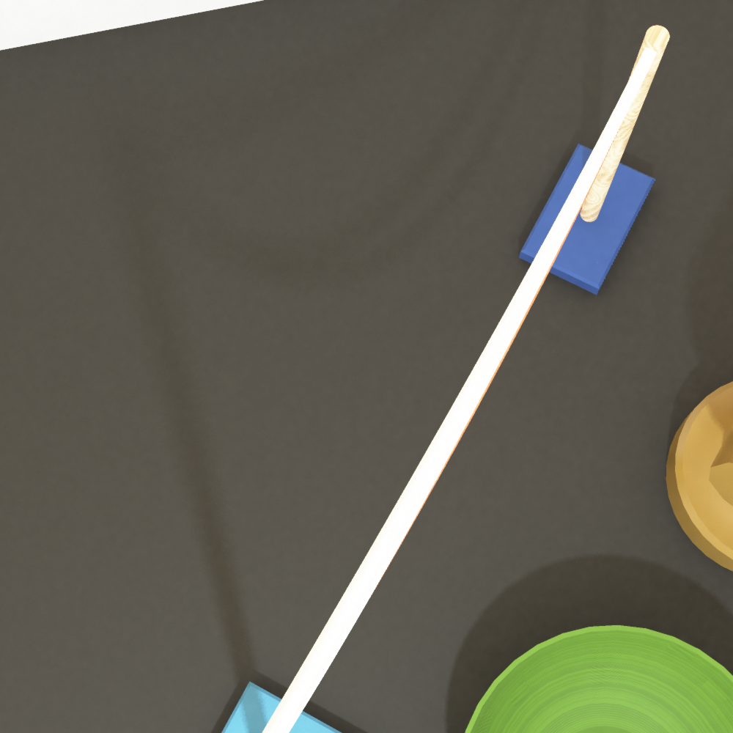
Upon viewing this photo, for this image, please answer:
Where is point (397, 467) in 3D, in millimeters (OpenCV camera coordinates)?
(21, 69, 853)

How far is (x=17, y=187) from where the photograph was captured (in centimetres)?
92.0

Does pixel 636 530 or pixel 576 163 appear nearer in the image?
pixel 636 530

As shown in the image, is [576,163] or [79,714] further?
[576,163]

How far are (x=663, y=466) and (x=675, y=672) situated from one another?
0.142m

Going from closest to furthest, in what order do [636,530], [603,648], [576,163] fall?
[603,648] → [636,530] → [576,163]

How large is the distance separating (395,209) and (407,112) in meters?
0.080

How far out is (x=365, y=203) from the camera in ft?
2.997

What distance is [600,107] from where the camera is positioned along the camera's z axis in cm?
93.6

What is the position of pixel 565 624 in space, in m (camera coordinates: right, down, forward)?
(0.130, 0.169, 0.820)

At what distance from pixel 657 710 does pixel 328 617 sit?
0.218 m

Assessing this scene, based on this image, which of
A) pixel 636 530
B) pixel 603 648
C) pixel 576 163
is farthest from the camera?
pixel 576 163

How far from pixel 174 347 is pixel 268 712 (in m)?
0.260

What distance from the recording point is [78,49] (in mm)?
955

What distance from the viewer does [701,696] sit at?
2.553 ft

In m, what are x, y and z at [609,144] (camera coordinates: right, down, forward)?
(0.132, -0.121, 0.680)

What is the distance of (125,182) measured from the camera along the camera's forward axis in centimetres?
92.0

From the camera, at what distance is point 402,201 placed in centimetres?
91.4

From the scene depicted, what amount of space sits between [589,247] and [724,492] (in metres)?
0.224

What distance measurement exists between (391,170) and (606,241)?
0.166 metres

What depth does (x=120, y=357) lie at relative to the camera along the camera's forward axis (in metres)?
0.879

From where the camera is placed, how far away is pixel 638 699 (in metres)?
0.795
